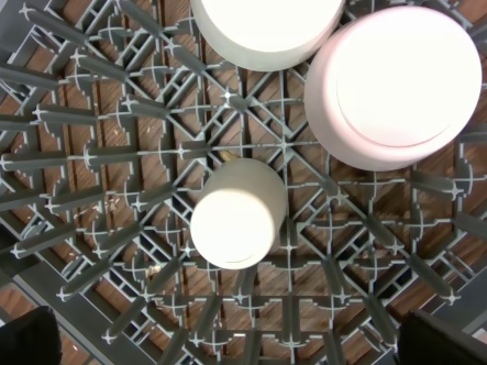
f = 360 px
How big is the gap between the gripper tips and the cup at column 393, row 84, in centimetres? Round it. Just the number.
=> 20
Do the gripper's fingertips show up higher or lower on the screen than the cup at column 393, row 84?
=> lower
